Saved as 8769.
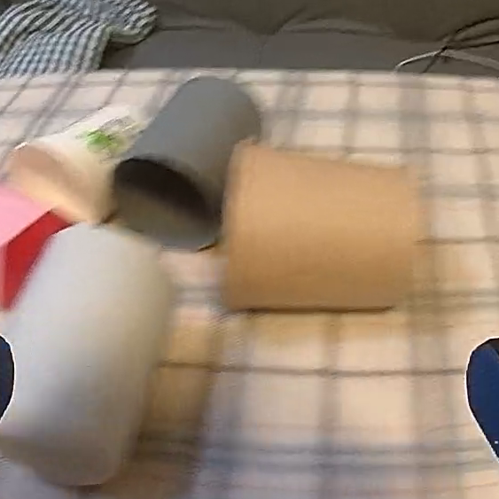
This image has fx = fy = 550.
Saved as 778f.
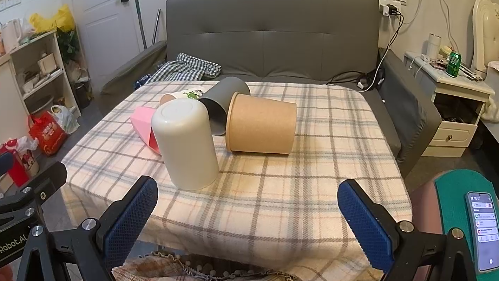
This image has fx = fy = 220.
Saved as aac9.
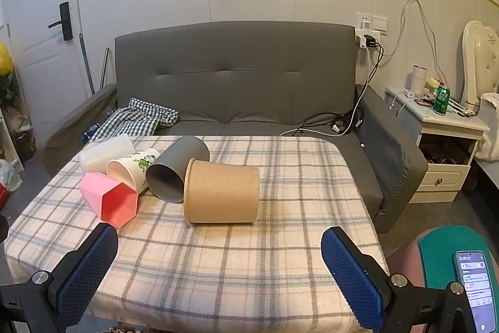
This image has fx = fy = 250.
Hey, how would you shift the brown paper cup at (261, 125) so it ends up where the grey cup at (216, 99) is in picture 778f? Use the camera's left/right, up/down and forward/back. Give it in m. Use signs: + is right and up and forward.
-0.065, +0.036, +0.054
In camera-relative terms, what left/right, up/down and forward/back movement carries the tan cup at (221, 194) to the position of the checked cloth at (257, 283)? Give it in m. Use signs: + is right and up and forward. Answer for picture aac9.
+0.038, -0.095, -0.042
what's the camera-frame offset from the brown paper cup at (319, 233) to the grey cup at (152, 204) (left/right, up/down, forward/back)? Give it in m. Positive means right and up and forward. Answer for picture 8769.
-0.091, +0.007, +0.103
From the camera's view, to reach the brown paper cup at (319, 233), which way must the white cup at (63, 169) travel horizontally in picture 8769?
right
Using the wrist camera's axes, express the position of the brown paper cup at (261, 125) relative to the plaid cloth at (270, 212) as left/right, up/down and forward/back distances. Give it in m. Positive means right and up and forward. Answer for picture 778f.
-0.009, +0.098, +0.044
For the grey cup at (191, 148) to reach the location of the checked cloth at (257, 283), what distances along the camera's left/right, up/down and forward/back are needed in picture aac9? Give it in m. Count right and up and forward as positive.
+0.085, -0.149, -0.140
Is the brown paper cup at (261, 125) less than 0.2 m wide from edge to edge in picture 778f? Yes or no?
yes
